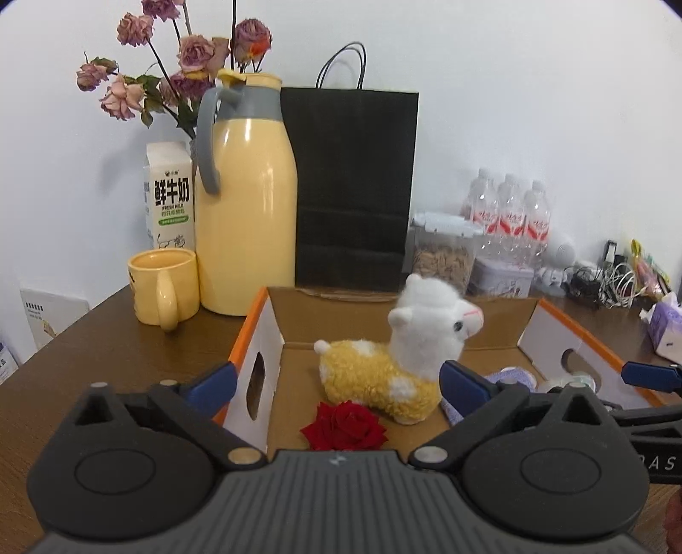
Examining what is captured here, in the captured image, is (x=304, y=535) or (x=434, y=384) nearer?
(x=304, y=535)

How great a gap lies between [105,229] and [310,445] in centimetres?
73.6

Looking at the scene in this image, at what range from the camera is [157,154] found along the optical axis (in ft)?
1.339

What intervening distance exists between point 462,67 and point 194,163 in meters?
0.529

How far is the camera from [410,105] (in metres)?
0.419

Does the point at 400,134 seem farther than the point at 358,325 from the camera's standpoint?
Yes

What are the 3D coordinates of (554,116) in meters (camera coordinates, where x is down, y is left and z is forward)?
(-0.364, -0.465, 0.502)

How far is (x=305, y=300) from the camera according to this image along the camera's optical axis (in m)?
0.321

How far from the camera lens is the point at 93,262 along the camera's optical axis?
25.76 inches

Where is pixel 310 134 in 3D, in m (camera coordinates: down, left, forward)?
(-0.236, 0.047, 0.462)

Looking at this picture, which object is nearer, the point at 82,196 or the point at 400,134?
the point at 400,134

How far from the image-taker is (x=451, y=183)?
1.879ft

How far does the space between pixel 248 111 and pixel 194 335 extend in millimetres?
275

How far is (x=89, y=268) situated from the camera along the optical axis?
0.661m

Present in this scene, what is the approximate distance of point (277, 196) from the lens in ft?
1.225

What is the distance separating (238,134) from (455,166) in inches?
16.34

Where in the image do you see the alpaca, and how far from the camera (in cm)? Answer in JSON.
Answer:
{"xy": [397, 367], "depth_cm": 22.4}

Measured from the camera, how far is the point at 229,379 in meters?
0.127
